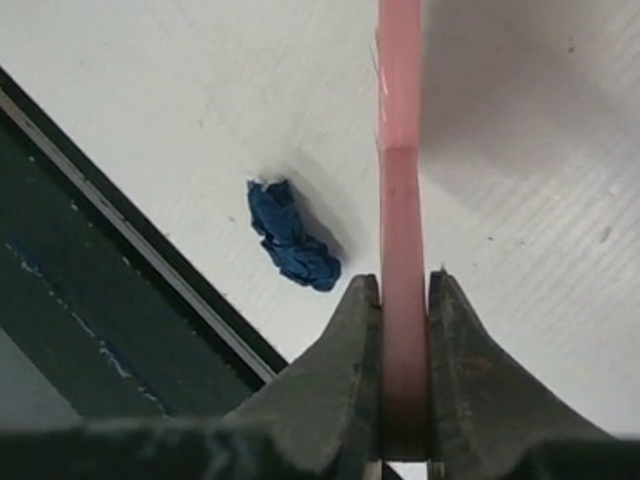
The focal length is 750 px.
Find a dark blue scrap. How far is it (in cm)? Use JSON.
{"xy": [292, 234], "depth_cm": 33.6}
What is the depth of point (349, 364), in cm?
9.6
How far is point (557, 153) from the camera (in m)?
0.290
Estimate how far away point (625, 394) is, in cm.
30.6
